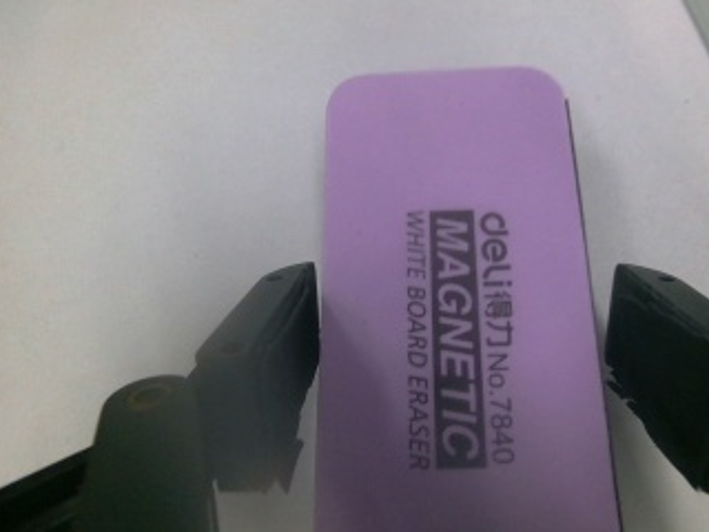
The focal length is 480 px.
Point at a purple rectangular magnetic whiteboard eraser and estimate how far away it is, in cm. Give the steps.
Position in the image: (464, 444)
Endpoints: (322, 300), (590, 300)
Apparent span = 590 − 322 = 268 px
Actual span ≈ 4.9 cm
Distance from the camera = focal length × actual span / apparent span = 480 × 4.9 / 268 = 8.8 cm
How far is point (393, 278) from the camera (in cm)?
8.9
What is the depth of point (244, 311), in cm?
7.4
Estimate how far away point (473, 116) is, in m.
0.10
